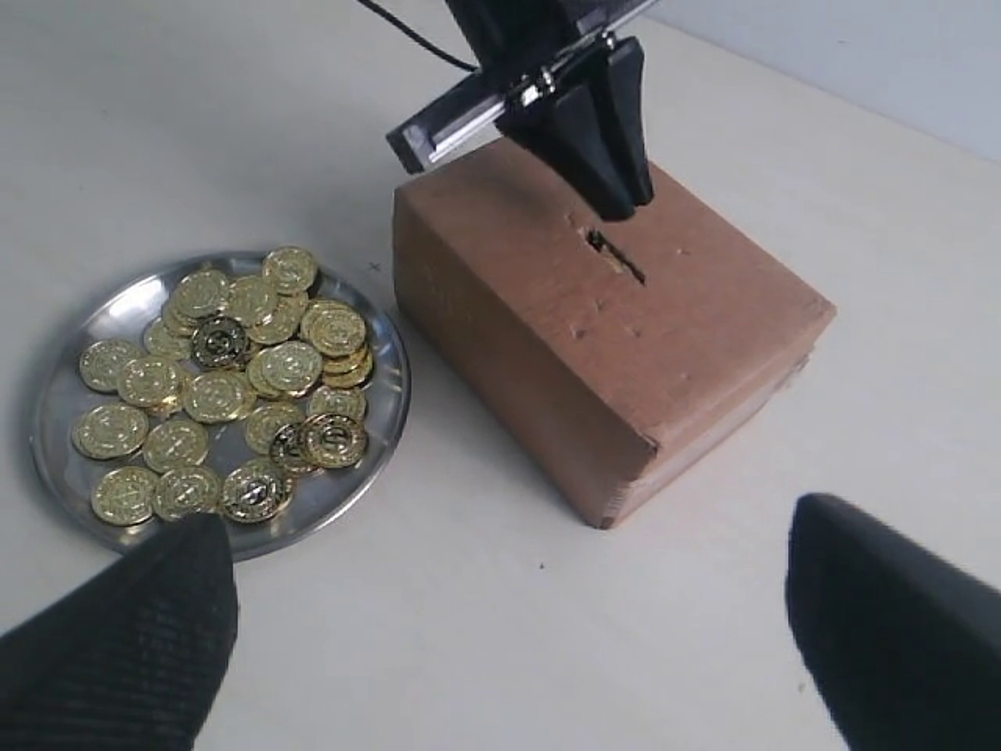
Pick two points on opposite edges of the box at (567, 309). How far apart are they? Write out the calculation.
Physical size ≈ 16.1 cm
Endpoints: (475, 390), (695, 197)
Size in the image = √((695 − 475)² + (390 − 197)²) = 293 px
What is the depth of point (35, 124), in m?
0.56
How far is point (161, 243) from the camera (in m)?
0.51
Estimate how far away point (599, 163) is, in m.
0.34
